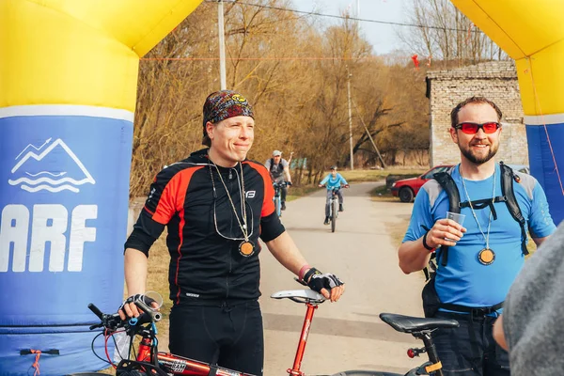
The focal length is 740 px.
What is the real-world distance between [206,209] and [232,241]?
189 millimetres

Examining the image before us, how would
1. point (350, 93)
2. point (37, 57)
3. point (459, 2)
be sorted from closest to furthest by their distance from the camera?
point (37, 57) < point (459, 2) < point (350, 93)

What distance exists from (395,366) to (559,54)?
284 cm

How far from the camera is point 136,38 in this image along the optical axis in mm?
5703

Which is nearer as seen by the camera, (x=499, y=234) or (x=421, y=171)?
(x=499, y=234)

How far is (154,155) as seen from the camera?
54.0ft

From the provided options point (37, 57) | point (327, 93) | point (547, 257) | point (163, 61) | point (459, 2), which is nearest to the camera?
point (547, 257)

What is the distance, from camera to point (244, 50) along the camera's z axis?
25.9 m

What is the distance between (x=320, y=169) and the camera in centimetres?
4297

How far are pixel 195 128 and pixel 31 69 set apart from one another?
12.7 metres

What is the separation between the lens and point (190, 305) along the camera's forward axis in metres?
3.35

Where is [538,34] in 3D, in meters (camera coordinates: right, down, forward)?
(2.02, -1.21, 5.87)

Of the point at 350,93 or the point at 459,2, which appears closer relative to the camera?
the point at 459,2

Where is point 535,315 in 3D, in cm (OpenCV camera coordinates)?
(36, 18, 105)

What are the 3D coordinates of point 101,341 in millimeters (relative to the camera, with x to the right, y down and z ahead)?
(-1327, 1133, 5492)

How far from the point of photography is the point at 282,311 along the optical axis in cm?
846

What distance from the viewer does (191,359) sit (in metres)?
3.20

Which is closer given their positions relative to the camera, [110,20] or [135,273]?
[135,273]

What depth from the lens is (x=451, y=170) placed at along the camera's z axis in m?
3.41

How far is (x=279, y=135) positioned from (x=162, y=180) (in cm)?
2677

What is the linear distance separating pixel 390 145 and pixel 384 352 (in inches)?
2417

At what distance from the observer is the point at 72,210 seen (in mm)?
5359

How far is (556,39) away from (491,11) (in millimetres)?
563
